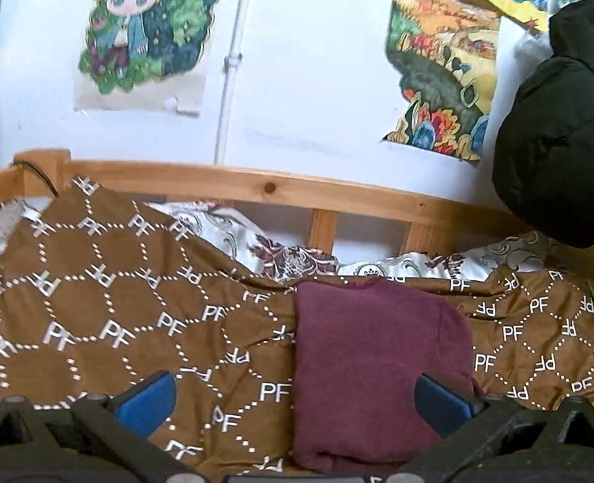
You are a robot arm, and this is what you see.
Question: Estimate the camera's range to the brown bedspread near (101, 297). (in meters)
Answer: Depth: 0.366 meters.

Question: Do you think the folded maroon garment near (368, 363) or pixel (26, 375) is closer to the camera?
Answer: It looks like pixel (26, 375) is nearer.

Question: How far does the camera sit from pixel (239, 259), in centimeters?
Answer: Roughly 58.8 centimeters.

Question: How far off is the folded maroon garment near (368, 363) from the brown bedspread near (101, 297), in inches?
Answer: Roughly 11.6 inches in a straight line.

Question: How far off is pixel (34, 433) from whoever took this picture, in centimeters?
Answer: Estimated at 6.1 centimeters.

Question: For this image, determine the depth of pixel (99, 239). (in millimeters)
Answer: Somewhere near 415 millimeters.

